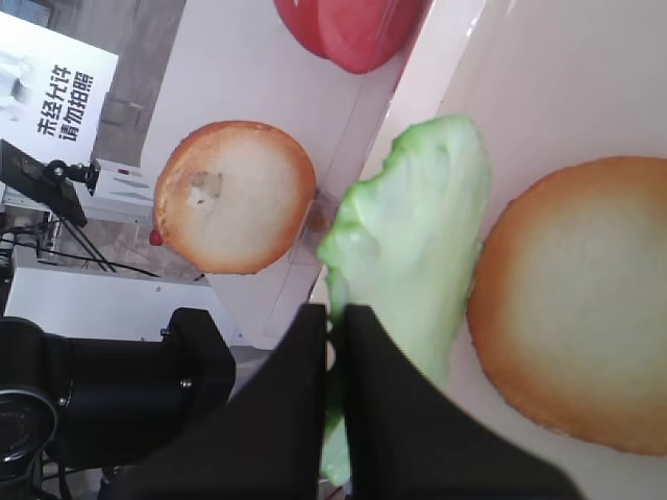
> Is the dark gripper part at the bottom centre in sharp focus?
No, it's blurry.
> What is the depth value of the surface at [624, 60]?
19 cm
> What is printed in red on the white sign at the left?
The sign's characters are black, not red.
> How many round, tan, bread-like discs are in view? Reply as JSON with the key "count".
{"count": 2}
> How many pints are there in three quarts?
There are six pints in three quarts.
